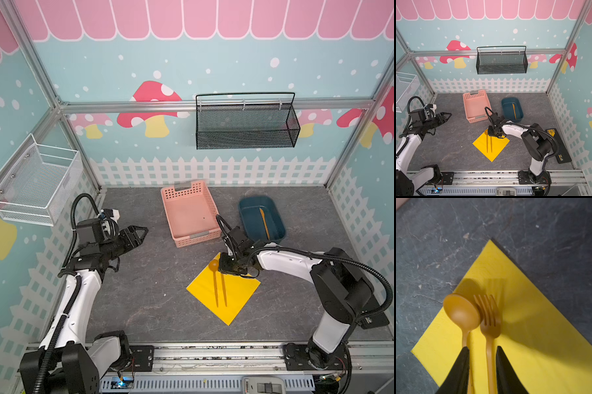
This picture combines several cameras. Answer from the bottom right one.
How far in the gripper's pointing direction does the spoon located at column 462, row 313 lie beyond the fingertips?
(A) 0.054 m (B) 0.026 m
B

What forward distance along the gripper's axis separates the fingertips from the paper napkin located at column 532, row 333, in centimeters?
1.0 cm

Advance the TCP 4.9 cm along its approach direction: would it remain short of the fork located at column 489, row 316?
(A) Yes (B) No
B

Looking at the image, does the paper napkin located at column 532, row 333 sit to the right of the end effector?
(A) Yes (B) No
A

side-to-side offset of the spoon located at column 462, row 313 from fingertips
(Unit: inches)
left by 0.7 in

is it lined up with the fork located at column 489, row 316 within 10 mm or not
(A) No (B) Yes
A

